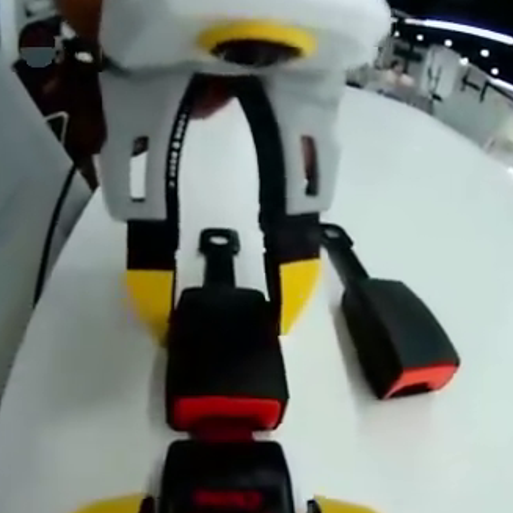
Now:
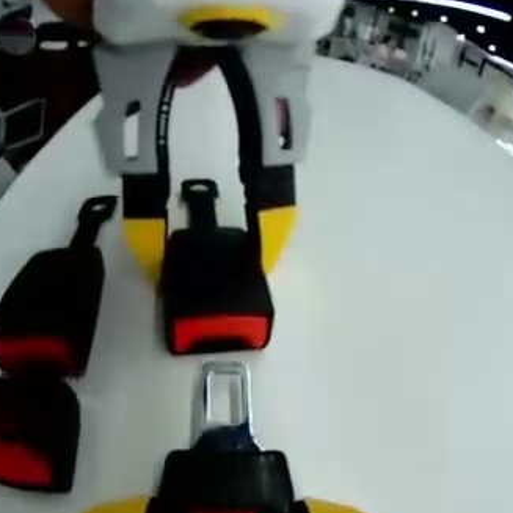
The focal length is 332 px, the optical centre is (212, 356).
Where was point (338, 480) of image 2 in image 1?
[475, 505]
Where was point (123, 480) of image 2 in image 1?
out of view
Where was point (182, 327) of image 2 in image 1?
moved
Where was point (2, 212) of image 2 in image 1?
[90, 229]
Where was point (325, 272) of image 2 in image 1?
hidden
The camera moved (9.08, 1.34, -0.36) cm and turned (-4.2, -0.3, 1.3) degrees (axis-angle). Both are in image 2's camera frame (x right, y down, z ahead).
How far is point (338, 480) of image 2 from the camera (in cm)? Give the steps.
Same point in image 1: (475, 505)
Lens distortion: too large to triangulate
Estimated depth ≈ 13.5 cm
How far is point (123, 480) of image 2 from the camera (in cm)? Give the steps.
Same point in image 1: out of view, so can't triangulate
Estimated depth ≈ 13.3 cm
